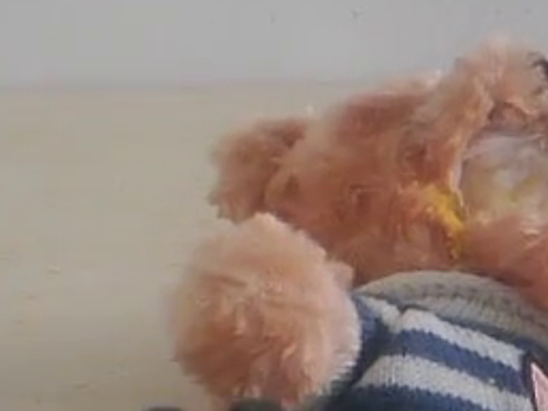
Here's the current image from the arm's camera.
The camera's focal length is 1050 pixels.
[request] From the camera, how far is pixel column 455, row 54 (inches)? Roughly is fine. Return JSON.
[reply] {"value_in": 28}
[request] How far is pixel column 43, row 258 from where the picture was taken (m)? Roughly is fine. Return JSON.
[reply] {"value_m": 0.52}
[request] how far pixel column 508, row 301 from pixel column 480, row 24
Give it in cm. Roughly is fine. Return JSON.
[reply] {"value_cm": 46}
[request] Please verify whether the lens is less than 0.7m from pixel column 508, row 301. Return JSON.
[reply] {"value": true}
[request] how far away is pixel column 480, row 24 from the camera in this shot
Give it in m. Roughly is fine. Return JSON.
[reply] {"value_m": 0.70}
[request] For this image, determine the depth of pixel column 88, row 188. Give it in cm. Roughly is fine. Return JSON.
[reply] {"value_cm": 59}
